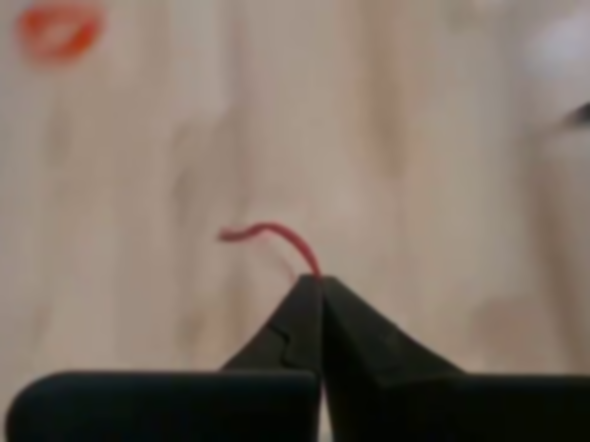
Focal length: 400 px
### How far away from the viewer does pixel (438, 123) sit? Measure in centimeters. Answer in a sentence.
In this image, the depth of pixel (438, 123) is roughly 34.1 centimeters.

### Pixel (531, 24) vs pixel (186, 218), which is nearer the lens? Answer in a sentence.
In this photo, of pixel (531, 24) and pixel (186, 218), the one closer to the camera is pixel (186, 218).

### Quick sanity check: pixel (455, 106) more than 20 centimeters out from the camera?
yes

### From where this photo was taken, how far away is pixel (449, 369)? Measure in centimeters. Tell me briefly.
Pixel (449, 369) appears at a camera distance of 6.1 centimeters.

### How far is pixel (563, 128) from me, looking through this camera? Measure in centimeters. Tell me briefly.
Along the camera's viewing axis, pixel (563, 128) is 35.8 centimeters out.

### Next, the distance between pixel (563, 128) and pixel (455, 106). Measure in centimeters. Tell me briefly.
The distance separating pixel (563, 128) and pixel (455, 106) is roughly 10.2 centimeters.

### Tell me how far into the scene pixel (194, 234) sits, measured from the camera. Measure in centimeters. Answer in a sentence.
From where the picture was taken, pixel (194, 234) is about 29.9 centimeters away.

